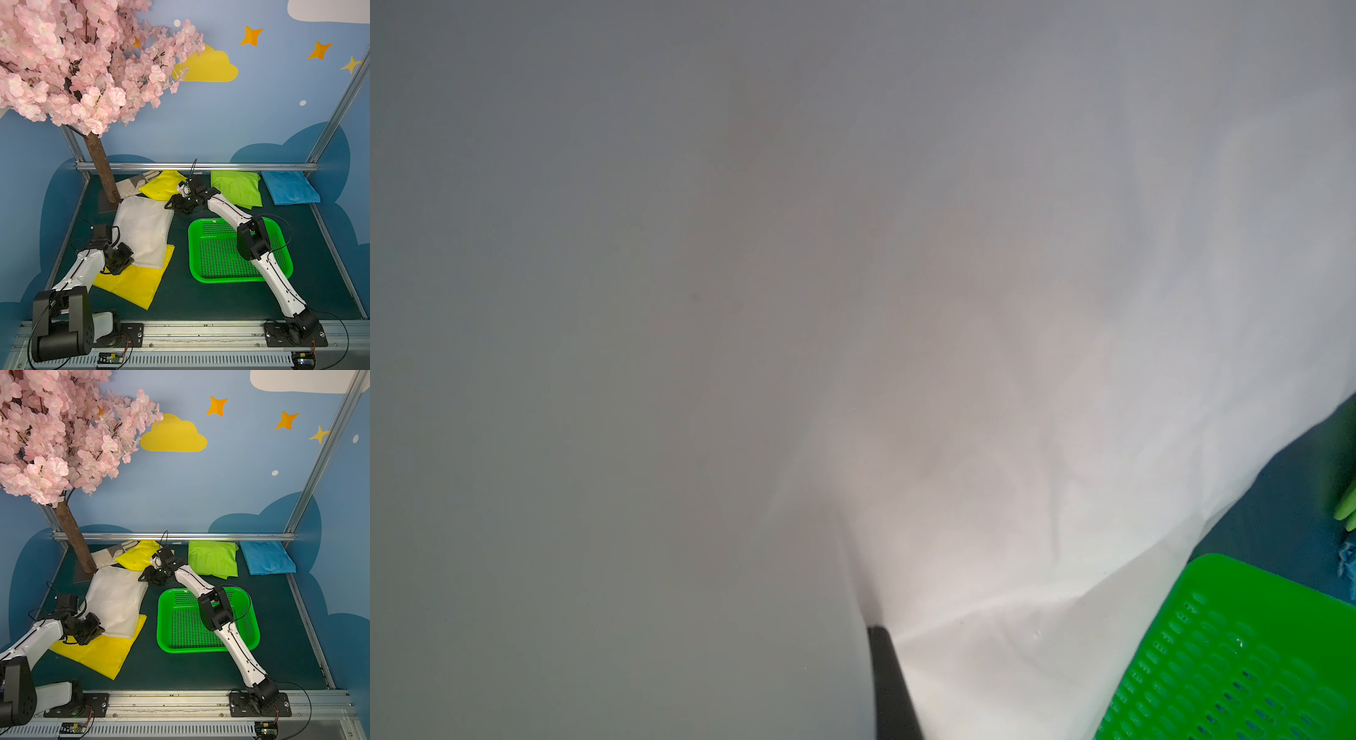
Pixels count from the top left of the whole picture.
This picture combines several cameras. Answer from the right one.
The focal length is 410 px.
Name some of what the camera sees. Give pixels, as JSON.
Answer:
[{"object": "basket", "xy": [1234, 655]}]

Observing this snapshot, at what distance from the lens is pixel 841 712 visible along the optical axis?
11.6 cm

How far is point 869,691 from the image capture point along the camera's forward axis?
0.118 m

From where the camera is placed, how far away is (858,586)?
4.31 inches

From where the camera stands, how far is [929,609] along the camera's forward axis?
11.7cm
